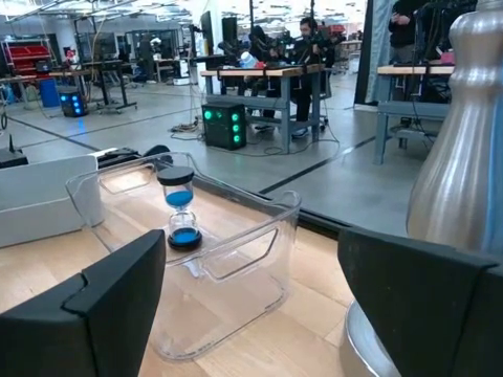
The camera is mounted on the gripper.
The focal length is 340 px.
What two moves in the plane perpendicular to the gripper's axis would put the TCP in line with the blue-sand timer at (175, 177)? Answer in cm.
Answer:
left: 6.9 / down: 7.6
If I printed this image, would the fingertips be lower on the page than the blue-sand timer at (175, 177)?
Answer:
yes
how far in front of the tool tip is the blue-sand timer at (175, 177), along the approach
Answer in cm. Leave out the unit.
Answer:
28.7
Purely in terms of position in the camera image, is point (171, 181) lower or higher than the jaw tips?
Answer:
higher
